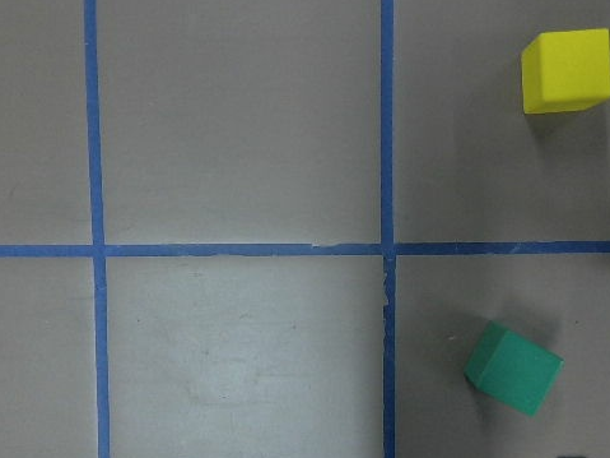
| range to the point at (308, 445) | 48.6 centimetres |
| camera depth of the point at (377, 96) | 48.0 centimetres |
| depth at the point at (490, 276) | 47.7 centimetres |
